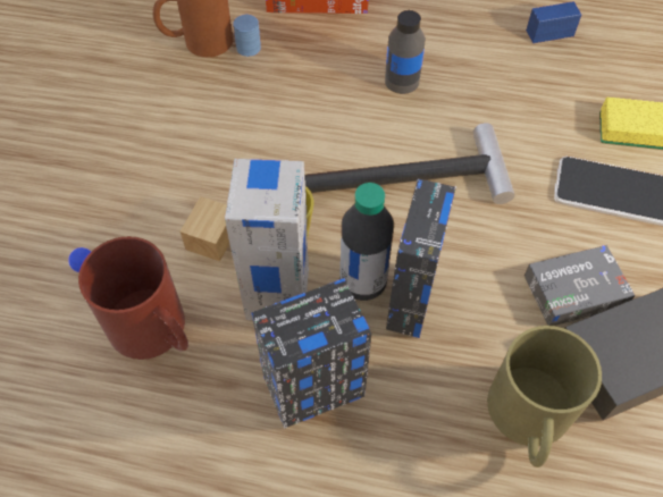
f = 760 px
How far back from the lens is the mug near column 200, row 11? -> 1.025 metres
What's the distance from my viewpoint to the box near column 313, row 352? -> 0.680 metres
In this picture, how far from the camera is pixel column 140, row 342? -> 0.809 metres
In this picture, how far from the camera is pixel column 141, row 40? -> 1.114 metres
